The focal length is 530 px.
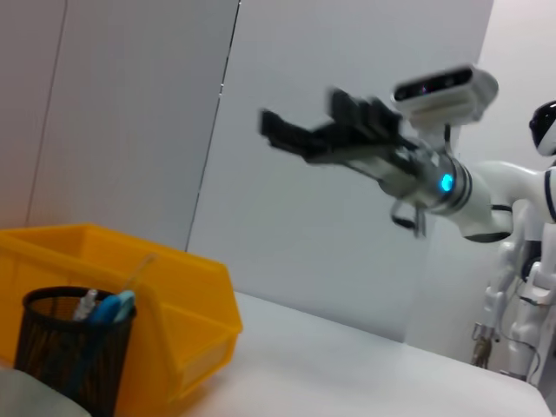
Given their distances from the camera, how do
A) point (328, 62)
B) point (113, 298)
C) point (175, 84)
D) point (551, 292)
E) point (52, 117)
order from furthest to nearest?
point (551, 292)
point (328, 62)
point (175, 84)
point (52, 117)
point (113, 298)

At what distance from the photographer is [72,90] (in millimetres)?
567

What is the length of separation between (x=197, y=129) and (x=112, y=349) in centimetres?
52.3

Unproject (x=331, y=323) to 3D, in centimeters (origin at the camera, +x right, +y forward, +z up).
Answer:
(9.5, 85.2, -18.3)

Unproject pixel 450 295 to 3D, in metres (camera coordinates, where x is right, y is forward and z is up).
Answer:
(0.787, 2.355, -0.380)

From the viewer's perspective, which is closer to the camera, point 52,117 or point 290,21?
point 52,117

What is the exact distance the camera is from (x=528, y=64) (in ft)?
7.364

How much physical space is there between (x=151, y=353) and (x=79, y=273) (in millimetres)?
95

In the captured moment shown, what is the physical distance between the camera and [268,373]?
2.000 ft

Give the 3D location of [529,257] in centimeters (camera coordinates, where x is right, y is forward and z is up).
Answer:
(91.8, 191.0, -17.0)

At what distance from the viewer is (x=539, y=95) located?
2236mm

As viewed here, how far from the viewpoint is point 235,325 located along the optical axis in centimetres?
55.3

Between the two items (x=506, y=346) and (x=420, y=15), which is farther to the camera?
(x=506, y=346)

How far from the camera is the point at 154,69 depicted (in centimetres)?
70.1

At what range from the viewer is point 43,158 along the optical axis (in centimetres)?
55.0

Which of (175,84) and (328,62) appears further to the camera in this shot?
(328,62)

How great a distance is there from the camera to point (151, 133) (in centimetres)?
73.2

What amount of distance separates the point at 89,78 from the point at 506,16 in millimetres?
2165

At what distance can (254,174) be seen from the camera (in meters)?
0.899

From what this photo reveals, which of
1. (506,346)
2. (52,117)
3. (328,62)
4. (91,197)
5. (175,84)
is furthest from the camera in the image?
(506,346)

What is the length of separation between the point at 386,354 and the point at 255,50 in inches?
20.62

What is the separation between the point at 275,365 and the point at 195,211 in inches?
14.47

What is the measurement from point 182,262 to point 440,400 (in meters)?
0.353
